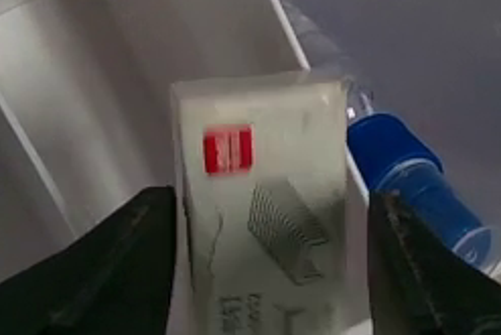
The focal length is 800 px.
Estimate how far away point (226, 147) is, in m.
0.13
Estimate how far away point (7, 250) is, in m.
0.23
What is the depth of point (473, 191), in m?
0.18
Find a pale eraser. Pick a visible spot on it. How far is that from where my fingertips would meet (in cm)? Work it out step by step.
Where the fingertips would meet: at (268, 205), depth ≈ 14.9 cm
Pale eraser: at (260, 139), depth ≈ 13.2 cm
Ahead = object depth - fingertip depth = 13.2 - 14.9 = -1.7 cm
Right of the fingertips ≈ -0.1 cm
Down from the fingertips ≈ -1.3 cm
Straight-line distance = sqrt(ahead^2 + right^2 + down^2) = sqrt((-1.7)^2 + (-0.1)^2 + (-1.3)^2) = 2.1 cm
